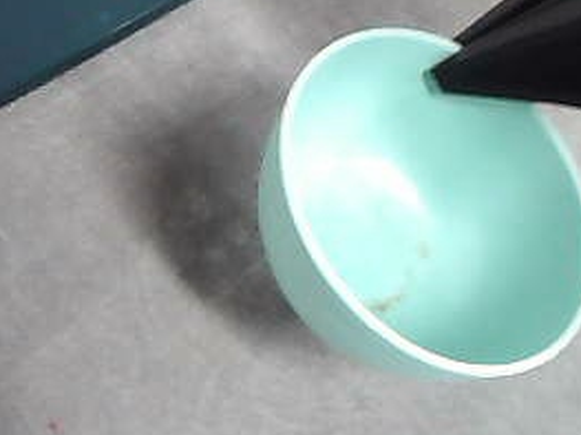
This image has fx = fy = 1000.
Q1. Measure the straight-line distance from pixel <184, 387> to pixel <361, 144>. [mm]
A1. Roughly 113mm

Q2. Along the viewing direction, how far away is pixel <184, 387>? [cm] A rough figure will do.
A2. Roughly 35cm

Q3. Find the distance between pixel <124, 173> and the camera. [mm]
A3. Roughly 379mm

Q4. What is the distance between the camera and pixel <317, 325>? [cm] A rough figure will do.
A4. Roughly 31cm

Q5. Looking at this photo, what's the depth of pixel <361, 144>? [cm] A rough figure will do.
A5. Roughly 38cm

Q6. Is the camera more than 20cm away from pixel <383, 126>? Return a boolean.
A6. True

